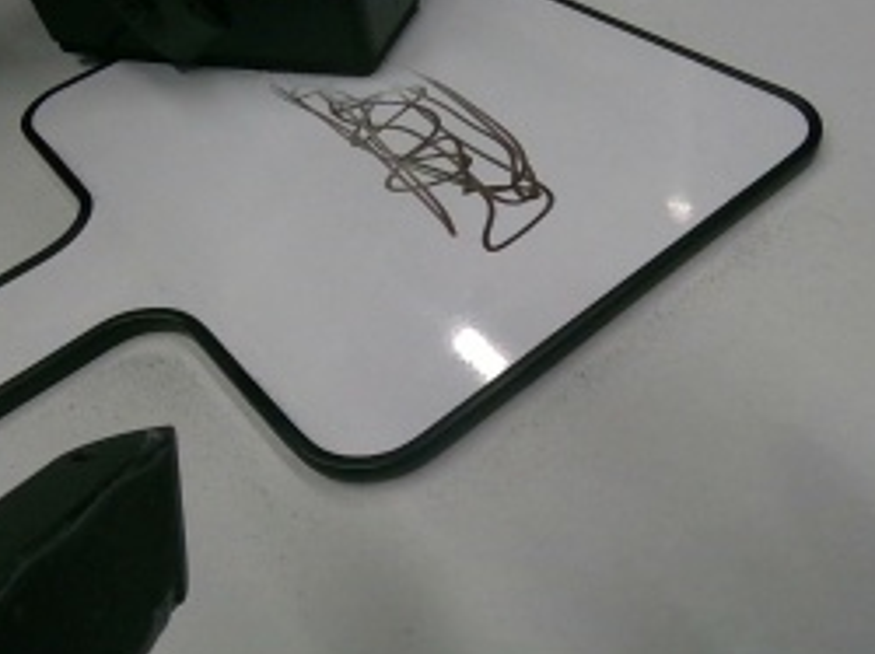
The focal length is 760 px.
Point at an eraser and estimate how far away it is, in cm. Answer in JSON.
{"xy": [236, 19], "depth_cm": 23.4}
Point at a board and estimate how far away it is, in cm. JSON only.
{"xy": [253, 306], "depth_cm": 18.4}
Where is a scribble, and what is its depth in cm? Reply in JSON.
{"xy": [428, 148], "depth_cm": 21.1}
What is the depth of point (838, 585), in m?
0.131
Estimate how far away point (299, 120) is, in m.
0.228
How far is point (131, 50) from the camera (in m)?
0.258
